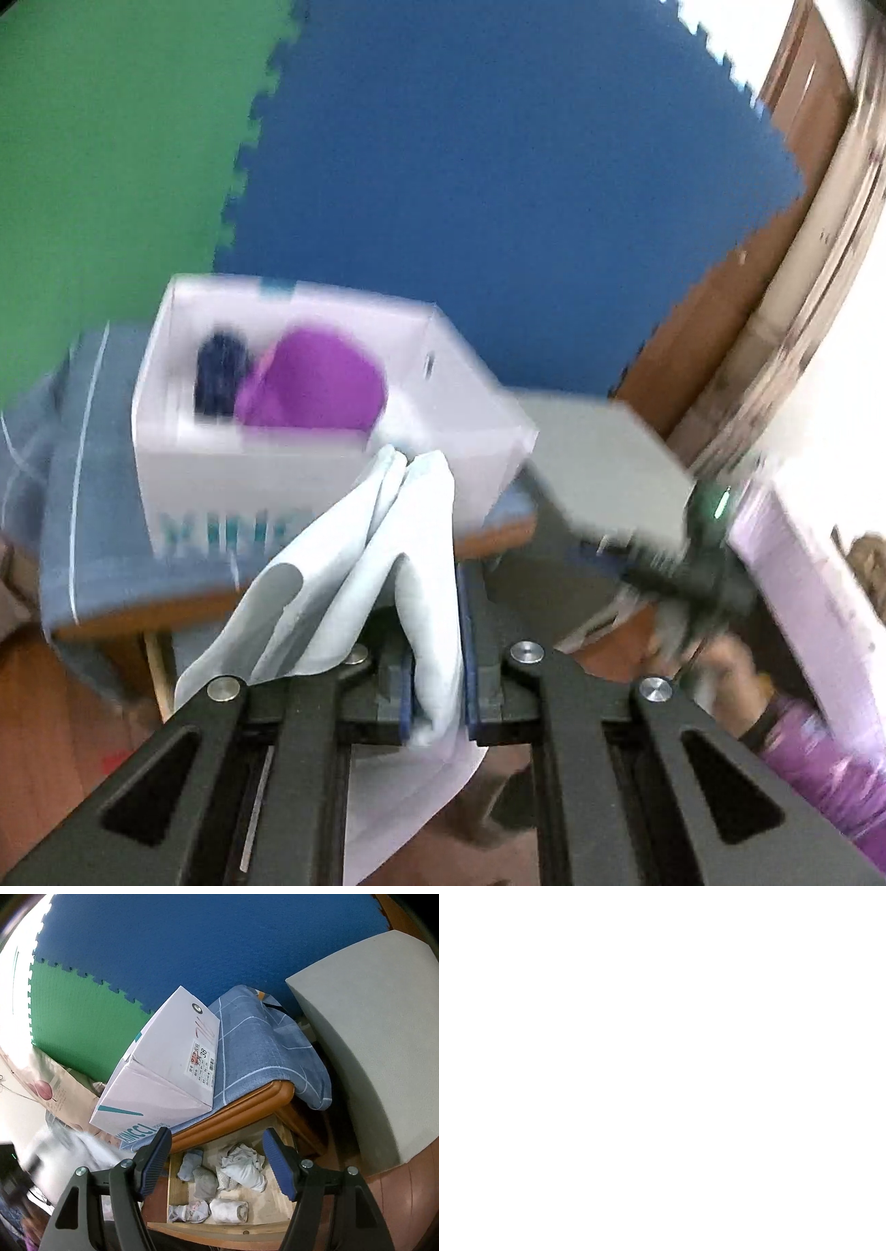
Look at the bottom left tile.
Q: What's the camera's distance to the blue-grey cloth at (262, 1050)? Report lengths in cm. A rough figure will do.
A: 20 centimetres
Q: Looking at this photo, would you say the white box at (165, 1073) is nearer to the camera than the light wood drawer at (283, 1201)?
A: Yes
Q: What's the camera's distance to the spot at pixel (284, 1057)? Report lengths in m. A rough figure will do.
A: 0.19 metres
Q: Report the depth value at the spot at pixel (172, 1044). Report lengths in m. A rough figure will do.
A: 0.20 metres
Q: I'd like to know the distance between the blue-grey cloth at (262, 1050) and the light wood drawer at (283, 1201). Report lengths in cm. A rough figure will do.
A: 29 centimetres
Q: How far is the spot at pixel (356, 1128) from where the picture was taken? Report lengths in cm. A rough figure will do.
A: 28 centimetres
